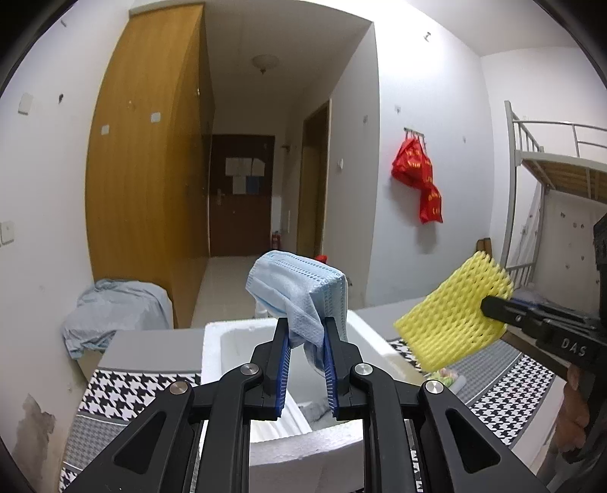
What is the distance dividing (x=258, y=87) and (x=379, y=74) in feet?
6.95

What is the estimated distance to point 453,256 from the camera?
1786 mm

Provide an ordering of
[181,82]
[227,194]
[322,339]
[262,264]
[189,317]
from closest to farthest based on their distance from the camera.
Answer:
[322,339]
[262,264]
[181,82]
[189,317]
[227,194]

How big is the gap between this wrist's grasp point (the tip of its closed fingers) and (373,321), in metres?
0.49

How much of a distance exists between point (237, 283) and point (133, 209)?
1800 millimetres

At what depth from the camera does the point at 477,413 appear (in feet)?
0.82

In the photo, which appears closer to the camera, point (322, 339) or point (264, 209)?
point (322, 339)

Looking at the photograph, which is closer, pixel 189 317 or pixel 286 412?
pixel 286 412

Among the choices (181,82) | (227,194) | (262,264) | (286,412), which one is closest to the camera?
(262,264)

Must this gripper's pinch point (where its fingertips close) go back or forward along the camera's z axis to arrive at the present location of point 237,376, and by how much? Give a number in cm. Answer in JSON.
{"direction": "back", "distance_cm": 6.2}

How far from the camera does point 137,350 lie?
373 mm

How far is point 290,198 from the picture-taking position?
10.706 ft

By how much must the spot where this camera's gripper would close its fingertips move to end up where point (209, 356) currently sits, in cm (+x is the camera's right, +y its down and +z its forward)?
(-8.6, 4.8, 5.7)

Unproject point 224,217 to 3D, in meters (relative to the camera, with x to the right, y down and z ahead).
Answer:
(-1.318, -0.765, 3.619)

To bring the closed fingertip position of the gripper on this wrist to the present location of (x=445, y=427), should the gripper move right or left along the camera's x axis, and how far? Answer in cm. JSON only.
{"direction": "right", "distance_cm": 3.8}

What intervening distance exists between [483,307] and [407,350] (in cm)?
35.0

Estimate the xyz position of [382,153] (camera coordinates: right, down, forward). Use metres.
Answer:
(0.490, -0.705, 1.317)

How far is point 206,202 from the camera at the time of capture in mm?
3331

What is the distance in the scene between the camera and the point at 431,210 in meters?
1.45

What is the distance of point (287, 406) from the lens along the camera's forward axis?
9.83 inches

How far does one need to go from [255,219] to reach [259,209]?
0.19 meters

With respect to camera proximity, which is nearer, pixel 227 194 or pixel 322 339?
pixel 322 339

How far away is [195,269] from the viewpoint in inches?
88.13

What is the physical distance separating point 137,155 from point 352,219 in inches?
60.15

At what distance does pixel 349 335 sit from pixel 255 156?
3810 mm

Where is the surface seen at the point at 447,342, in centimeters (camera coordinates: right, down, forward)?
(11.0, 6.1, 15.0)

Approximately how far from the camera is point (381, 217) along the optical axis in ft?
4.72
